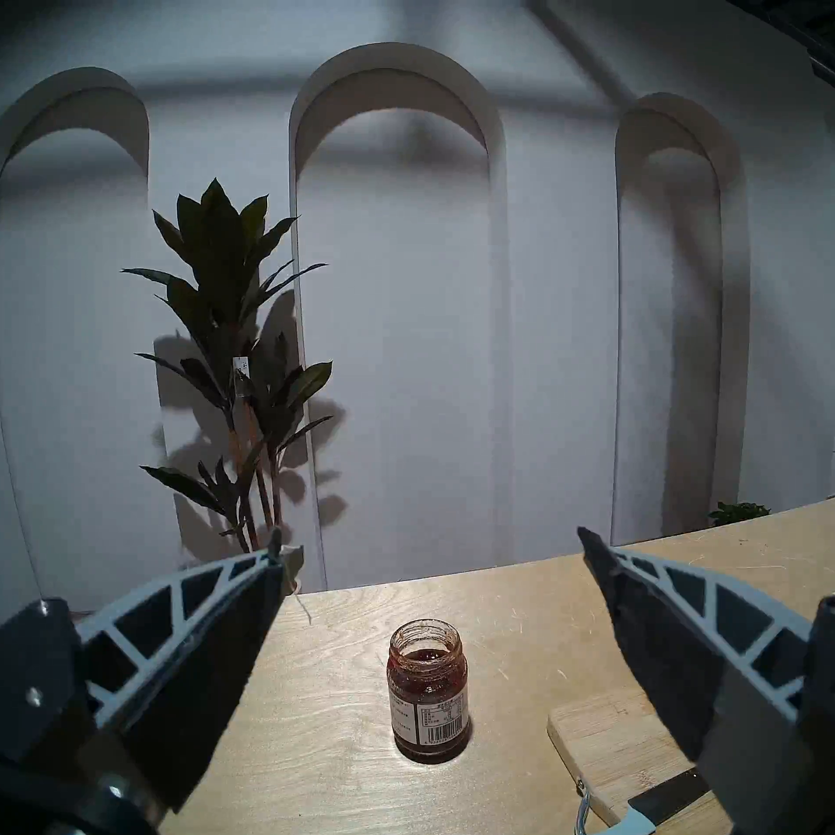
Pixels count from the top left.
the jar at pixel (426, 670) depth estimate: 11 in
the jar at pixel (426, 670) est. width: 2 in
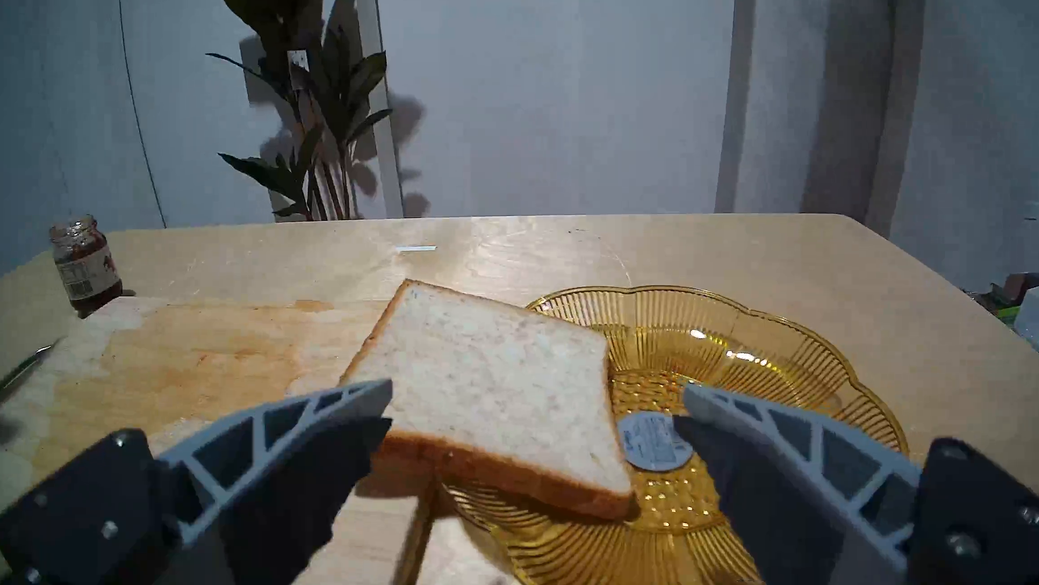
the bread depth estimate: 8 in
the bread est. width: 5 in
